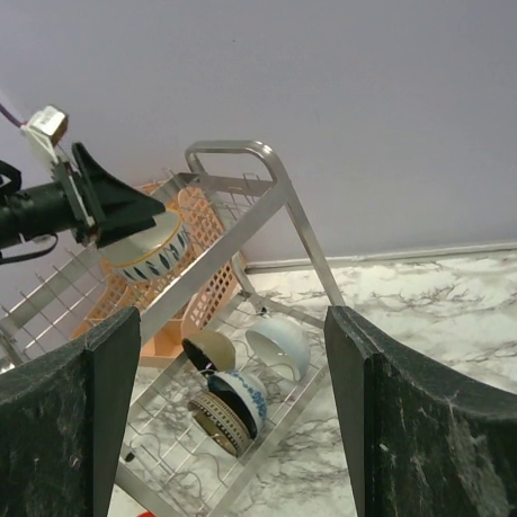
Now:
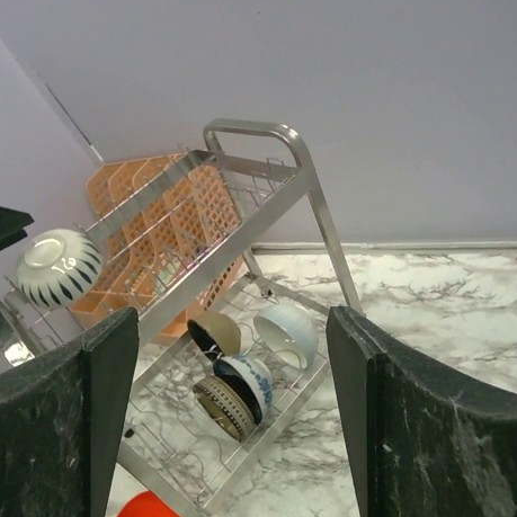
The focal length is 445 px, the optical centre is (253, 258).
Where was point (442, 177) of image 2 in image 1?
[422, 185]
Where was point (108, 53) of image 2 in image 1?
[96, 88]
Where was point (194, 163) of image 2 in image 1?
[179, 186]
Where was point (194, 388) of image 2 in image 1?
[189, 405]
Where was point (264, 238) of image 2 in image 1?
[254, 255]
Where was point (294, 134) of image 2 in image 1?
[268, 150]
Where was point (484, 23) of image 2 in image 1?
[446, 35]
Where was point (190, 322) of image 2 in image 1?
[185, 341]
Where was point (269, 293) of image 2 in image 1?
[264, 310]
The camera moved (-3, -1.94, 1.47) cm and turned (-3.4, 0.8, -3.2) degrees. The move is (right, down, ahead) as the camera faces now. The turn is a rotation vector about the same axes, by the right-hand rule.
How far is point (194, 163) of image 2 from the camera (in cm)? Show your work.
Same point in image 1: (179, 186)
Lens distortion: small
Without the rotation = (179, 186) rotated by (3.4, -0.8, 3.2) degrees = (177, 154)
Shift in x = 177 - 194 = -17 px
Pixels from centre = 177 - 253 = -76 px
Depth = (focal length · move right - pixels from centre · move ahead) / shift = (445 · (-3) - (-76) · 1.47) / (-17) = (-1335 - (-111.72)) / (-17) = -1223.28 / (-17) = 72.0 cm
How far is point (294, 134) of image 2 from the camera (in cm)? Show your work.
Same point in image 1: (268, 150)
Lens distortion: small
Without the rotation = (268, 150) rotated by (3.4, -0.8, 3.2) degrees = (269, 123)
Shift in x = 269 - 294 = -25 px
Pixels from centre = 269 - 253 = 16 px
Depth = (focal length · move right - pixels from centre · move ahead) / shift = (445 · (-3) - 16 · 1.47) / (-25) = (-1335 - 23.52) / (-25) = -1358.52 / (-25) = 54.3 cm
